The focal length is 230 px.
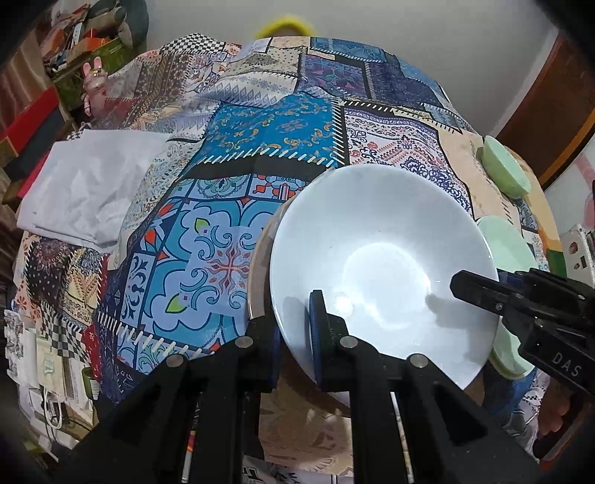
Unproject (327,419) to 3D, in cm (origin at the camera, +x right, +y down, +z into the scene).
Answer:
(2.0, 12.3, 12.2)

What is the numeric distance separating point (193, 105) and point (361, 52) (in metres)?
0.580

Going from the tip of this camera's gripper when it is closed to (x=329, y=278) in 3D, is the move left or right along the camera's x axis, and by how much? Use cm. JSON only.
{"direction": "right", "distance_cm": 2.0}

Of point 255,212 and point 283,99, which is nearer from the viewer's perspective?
point 255,212

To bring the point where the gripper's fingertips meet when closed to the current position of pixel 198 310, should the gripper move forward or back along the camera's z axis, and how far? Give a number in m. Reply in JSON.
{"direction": "forward", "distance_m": 0.020}

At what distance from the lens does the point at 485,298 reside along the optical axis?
97 mm

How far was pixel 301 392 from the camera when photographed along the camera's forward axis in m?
0.130

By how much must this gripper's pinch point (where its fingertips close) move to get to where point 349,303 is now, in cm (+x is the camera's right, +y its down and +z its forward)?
(3.4, 0.6, 1.2)

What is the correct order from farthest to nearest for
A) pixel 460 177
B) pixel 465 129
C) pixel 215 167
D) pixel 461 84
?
pixel 461 84, pixel 465 129, pixel 460 177, pixel 215 167

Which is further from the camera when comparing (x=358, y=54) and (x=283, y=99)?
(x=358, y=54)

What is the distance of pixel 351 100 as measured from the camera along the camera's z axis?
1.071ft

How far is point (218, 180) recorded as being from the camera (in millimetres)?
221

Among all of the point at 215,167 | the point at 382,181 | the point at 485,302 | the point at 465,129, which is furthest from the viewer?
the point at 465,129

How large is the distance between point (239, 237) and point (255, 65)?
0.539m

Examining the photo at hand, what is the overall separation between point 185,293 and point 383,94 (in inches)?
24.73

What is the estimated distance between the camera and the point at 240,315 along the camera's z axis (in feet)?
0.506

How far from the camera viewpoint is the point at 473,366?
0.089 m

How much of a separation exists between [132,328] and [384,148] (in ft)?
1.122

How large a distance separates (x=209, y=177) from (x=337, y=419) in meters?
0.250

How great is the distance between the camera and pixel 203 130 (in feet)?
1.226

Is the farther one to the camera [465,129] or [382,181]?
[465,129]

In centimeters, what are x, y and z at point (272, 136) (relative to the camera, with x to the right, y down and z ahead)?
(-3.0, -12.1, 24.5)

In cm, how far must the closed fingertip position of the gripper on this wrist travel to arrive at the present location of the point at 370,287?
5.3

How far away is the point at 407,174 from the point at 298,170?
116 millimetres

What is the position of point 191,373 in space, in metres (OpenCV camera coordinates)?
(-0.037, 0.046, 0.063)

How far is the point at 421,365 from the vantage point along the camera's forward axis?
0.061m

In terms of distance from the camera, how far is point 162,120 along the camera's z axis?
442 millimetres
